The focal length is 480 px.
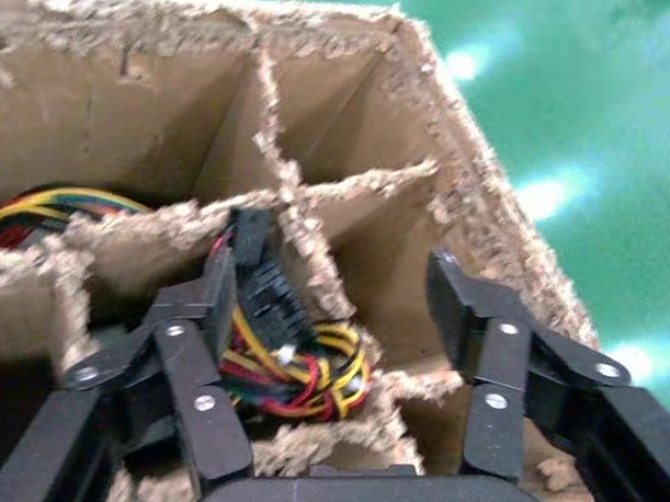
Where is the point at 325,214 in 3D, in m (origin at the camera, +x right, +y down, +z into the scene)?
(-0.005, -0.017, 0.222)

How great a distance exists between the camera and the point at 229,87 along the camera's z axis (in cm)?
23.1

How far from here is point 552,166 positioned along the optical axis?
1750mm

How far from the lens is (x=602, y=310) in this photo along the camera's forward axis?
5.136ft

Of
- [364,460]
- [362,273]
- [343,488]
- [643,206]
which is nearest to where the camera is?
[343,488]

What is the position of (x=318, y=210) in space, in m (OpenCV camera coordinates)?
(-0.008, -0.018, 0.211)

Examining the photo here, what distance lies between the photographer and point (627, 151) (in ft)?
6.620

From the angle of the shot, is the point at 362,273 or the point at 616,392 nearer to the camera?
the point at 616,392

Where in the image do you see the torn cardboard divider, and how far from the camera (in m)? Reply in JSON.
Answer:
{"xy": [315, 260], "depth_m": 0.194}

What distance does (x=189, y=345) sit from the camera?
0.339ft

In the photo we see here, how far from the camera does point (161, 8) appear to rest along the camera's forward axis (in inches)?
7.15

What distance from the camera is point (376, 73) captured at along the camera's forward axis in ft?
0.858

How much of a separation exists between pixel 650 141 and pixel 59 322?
2496 mm

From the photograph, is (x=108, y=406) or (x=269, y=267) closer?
(x=108, y=406)

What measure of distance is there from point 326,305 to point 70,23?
0.144 m

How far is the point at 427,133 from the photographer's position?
247 mm

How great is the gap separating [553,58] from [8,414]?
2269 mm

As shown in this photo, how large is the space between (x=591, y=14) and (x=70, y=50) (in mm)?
2755
